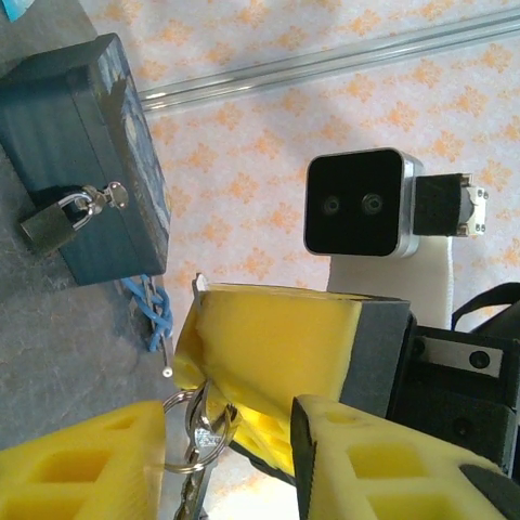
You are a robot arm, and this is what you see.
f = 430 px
(1) Which way should I slide the crop box to centre the padlock at (55,224), left or right?
Options: right | left
Solution: left
(2) If the left and right halves of the photo were swapped, would the blue tin at (66,120) end up in the left half?
Options: yes | no
Solution: no
